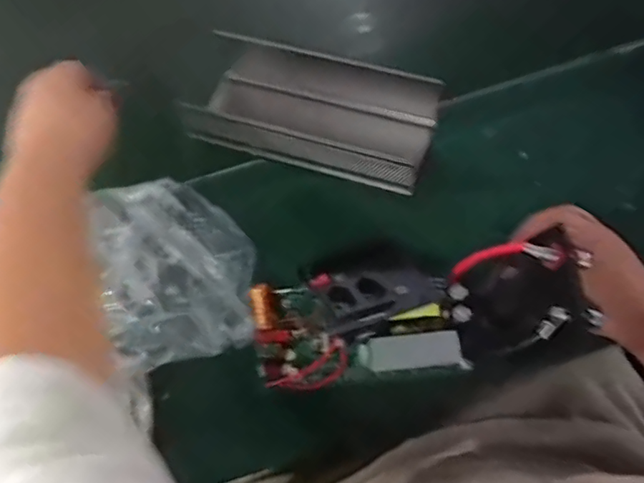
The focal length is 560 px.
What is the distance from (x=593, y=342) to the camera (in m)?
0.485

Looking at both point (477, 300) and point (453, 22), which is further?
point (453, 22)

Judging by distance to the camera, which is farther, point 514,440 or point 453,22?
point 453,22

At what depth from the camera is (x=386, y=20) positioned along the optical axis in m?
1.230

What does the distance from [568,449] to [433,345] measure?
0.188 meters

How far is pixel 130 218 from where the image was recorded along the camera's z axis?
1.773 ft

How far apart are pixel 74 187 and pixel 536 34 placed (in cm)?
114.8

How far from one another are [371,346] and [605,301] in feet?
0.643

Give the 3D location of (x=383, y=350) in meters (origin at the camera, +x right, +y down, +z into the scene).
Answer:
(0.051, 0.090, 0.462)

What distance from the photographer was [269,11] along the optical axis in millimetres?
1289

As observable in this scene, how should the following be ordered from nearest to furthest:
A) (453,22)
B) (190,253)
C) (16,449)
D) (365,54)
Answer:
1. (16,449)
2. (190,253)
3. (453,22)
4. (365,54)

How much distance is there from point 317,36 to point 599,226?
99.8 cm

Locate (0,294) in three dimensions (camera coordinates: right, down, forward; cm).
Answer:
(-22.2, 3.7, 38.5)

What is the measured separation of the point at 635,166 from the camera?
558mm

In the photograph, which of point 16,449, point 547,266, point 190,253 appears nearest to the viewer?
point 16,449

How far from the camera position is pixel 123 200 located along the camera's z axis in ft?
1.791

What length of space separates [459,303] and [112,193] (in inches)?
13.69

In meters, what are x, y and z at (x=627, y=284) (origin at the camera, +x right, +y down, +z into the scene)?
(0.248, 0.035, 0.452)

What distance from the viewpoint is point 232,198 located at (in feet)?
1.849

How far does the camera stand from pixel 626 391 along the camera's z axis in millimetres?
586

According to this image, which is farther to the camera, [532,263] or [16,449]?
[532,263]

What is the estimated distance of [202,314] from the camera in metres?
0.481
